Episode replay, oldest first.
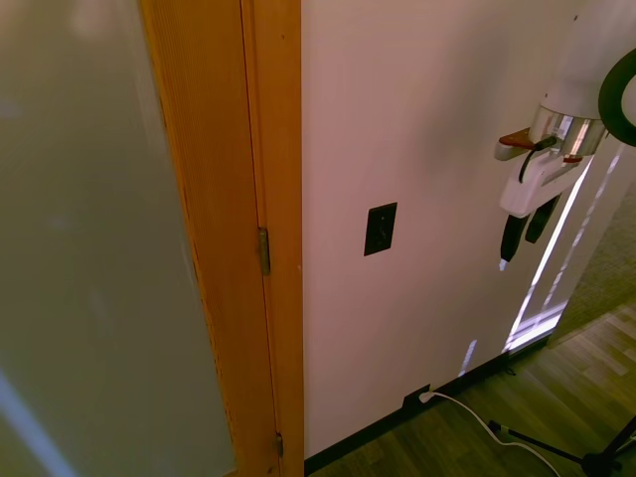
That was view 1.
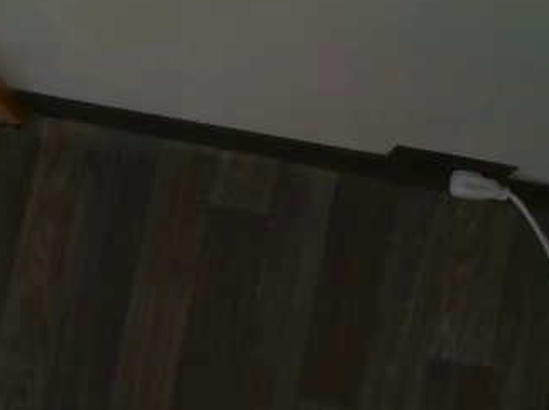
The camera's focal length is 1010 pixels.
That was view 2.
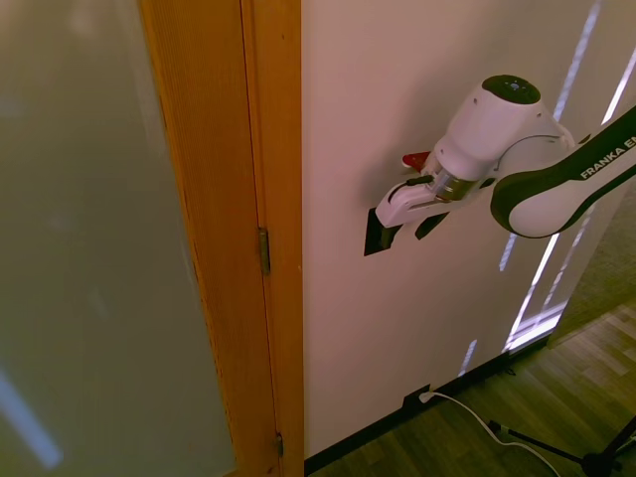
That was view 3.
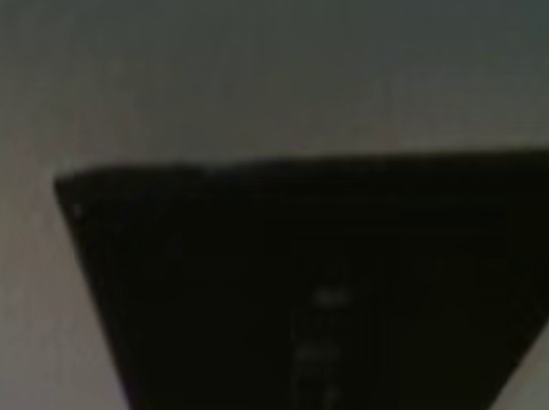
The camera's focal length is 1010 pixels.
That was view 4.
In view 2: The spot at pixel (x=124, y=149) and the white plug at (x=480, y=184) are 38 cm apart.
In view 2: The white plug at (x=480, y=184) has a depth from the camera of 100 cm.
